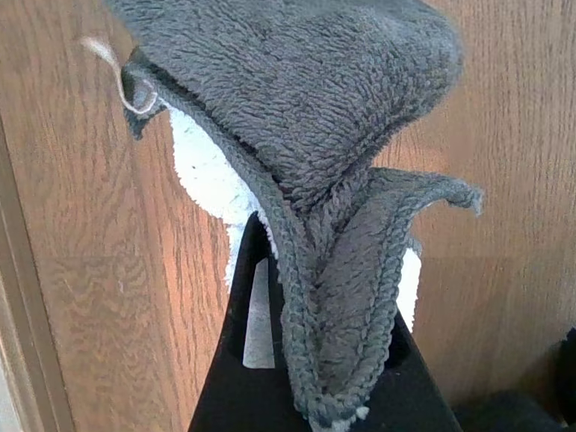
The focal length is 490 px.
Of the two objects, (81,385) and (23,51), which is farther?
(81,385)

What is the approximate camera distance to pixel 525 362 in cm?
53.4

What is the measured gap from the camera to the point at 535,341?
52.6cm

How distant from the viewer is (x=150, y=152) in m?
0.456

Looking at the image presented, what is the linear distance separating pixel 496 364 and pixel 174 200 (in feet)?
1.272

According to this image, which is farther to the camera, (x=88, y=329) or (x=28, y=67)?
(x=88, y=329)

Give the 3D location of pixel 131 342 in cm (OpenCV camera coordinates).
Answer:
(-18.0, 14.5, 53.9)

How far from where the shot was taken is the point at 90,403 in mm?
571

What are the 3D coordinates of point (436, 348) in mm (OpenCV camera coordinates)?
(160, 143, 525)

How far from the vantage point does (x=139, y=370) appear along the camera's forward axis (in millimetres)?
554

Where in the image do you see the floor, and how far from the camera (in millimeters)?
(565, 154), 460 millimeters

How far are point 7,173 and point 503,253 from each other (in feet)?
1.607

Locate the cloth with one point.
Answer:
(296, 96)

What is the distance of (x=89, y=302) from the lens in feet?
1.696

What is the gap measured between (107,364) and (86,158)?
9.77 inches

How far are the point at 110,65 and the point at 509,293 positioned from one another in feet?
1.461

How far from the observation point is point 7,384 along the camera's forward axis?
470 millimetres

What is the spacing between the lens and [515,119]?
44.8 centimetres
